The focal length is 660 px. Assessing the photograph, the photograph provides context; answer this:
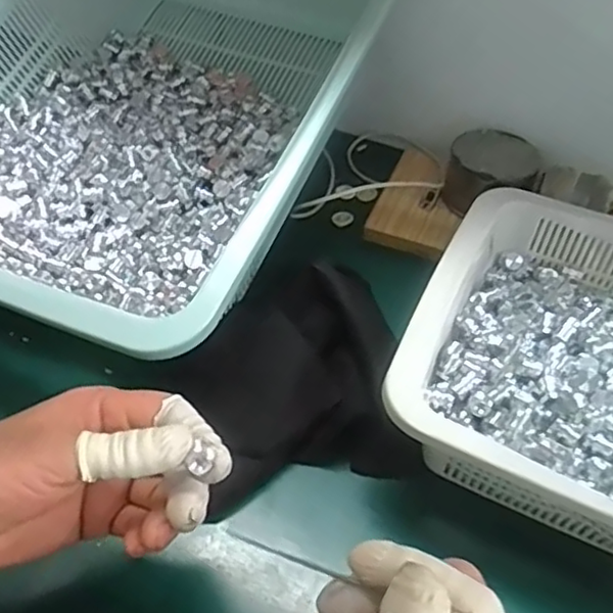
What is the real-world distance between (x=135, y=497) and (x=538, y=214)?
1.142ft

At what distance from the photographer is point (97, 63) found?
2.010 ft

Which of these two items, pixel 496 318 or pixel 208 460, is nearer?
pixel 208 460

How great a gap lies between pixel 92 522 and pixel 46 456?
0.067 metres

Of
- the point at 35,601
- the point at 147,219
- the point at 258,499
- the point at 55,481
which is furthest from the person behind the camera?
the point at 147,219

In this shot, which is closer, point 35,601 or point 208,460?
point 208,460

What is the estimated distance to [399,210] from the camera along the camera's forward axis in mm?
585

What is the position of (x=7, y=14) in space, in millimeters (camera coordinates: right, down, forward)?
(-247, -241, 542)

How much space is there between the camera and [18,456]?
281 millimetres

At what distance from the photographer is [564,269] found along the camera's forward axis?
0.500 m

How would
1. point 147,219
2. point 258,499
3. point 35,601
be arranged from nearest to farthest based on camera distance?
point 35,601 < point 258,499 < point 147,219

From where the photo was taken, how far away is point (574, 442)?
36.8 centimetres

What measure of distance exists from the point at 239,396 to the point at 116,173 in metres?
0.208

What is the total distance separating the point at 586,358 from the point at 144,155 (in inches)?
14.49

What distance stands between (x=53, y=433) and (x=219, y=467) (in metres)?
0.075

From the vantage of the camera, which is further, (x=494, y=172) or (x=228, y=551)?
(x=494, y=172)

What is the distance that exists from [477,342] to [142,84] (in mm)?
386

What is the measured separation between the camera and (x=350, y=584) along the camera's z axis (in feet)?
0.800

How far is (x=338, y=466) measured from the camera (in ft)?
1.418

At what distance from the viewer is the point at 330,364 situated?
0.449m

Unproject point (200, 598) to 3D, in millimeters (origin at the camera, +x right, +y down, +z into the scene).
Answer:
(-60, 167, 375)

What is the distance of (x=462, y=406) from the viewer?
0.393 metres

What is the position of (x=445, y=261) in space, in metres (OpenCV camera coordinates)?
(0.095, -0.031, 0.448)
